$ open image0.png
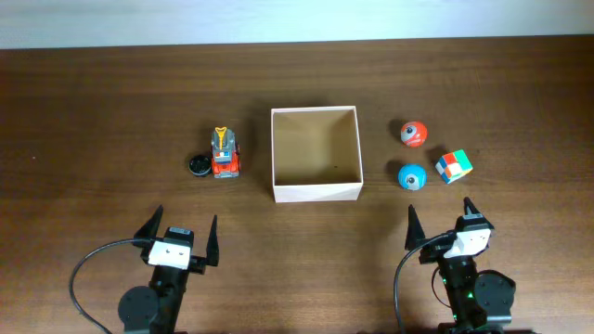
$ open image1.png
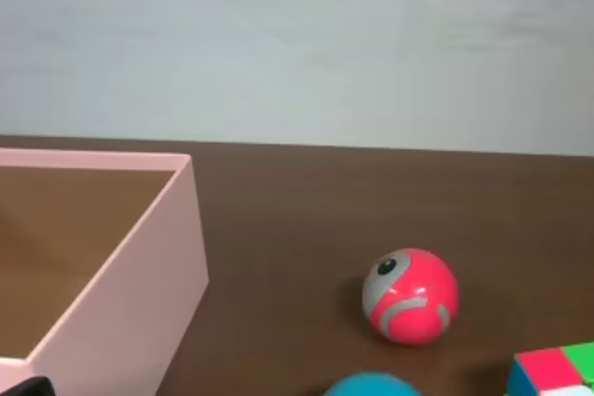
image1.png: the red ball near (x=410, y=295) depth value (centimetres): 33
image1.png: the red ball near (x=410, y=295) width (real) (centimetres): 6
